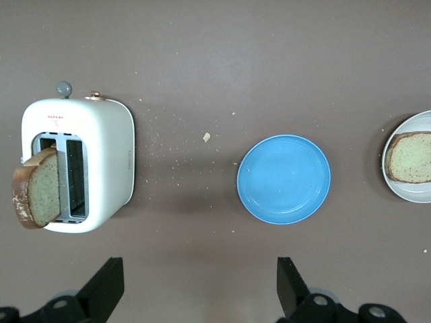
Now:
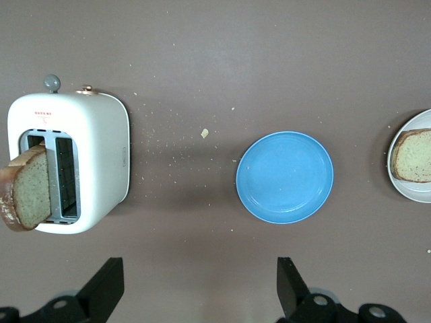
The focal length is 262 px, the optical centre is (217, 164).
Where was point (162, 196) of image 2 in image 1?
[165, 198]
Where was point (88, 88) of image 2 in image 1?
[96, 94]
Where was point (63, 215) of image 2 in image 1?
[72, 215]
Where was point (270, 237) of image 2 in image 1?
[270, 238]
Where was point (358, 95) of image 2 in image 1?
[352, 100]
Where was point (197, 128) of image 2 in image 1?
[199, 132]
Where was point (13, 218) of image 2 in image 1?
[26, 215]
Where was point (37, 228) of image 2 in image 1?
[46, 227]
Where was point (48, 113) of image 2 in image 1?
[60, 117]
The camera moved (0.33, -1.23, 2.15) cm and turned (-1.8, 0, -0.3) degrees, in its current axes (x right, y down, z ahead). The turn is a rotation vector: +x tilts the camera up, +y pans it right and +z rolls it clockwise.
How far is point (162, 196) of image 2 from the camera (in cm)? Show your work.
Same point in image 1: (165, 198)
Lens distortion: small
Without the rotation = (165, 198) rotated by (1.8, 0, 0.3) degrees = (165, 189)
Disparity in y = 189 - 196 = -7 px, too small to triangulate
Estimated depth ~ 57.1 cm
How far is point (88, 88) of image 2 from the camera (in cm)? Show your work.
Same point in image 1: (96, 94)
Lens distortion: small
Without the rotation = (96, 94) rotated by (1.8, 0, 0.3) degrees = (95, 84)
Disparity in x = 95 - 88 = 7 px, too small to triangulate
Estimated depth ~ 47.1 cm
